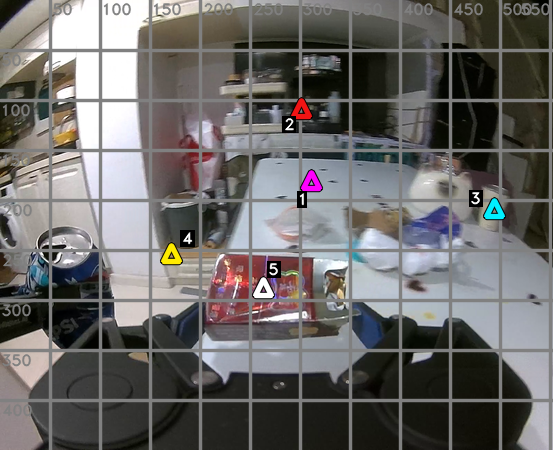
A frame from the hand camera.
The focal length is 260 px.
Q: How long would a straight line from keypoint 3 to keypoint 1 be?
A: About 53.4 cm, straight-line.
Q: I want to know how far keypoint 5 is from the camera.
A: Depth: 13.5 cm.
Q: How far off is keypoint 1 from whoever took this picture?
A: 77.5 cm from the camera.
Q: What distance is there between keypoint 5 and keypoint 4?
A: My estimate is 136.2 cm.
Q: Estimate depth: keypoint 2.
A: It's about 116.3 cm away.
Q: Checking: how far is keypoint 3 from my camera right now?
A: It's roughly 44.8 cm from the lens.
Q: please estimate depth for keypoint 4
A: About 135.2 cm from the camera.
